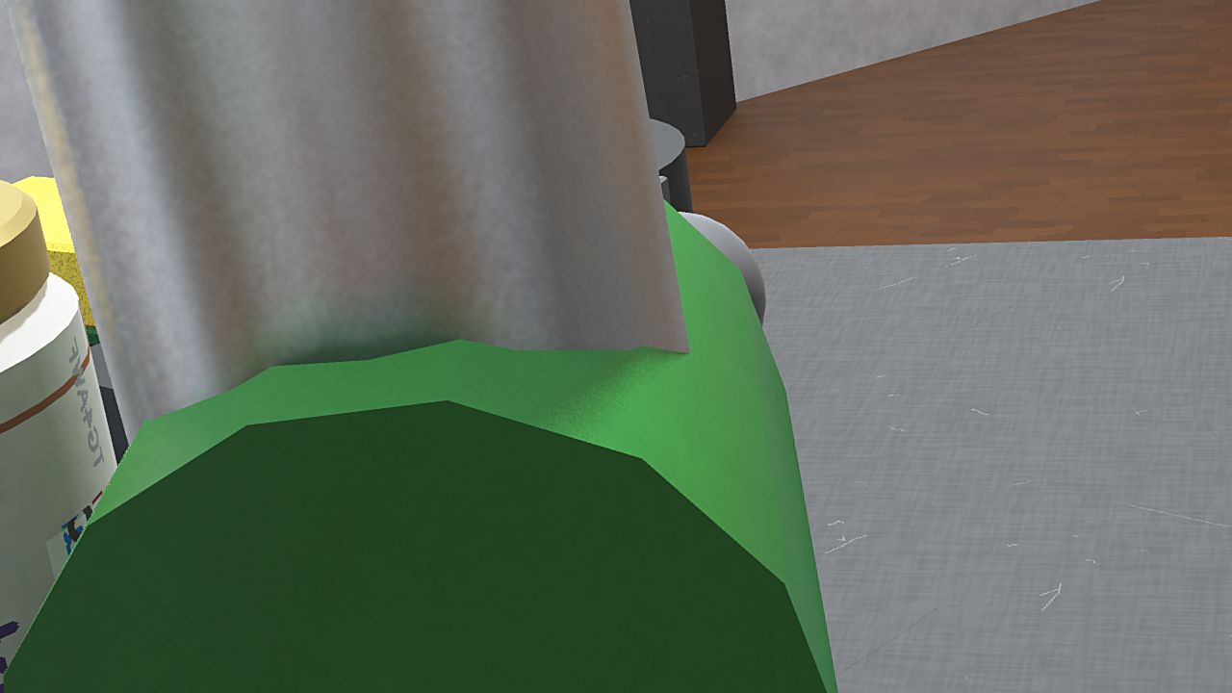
If you measured straight from pixel (590, 67) to pixel (946, 103) with a ruler, what would you get?
About 3375 mm apart.
What distance separates pixel (918, 442) from pixel (751, 583)?
Roughly 311 mm in a straight line.
Could you estimate how much farther pixel (918, 442) is from the camera than pixel (542, 142)?
Looks like 295 mm.
Is pixel (595, 250) at a shallower depth than pixel (995, 79)? Answer yes or no.
yes
Need the closer of pixel (590, 67) and pixel (946, 103) to the camera.
Closer: pixel (590, 67)
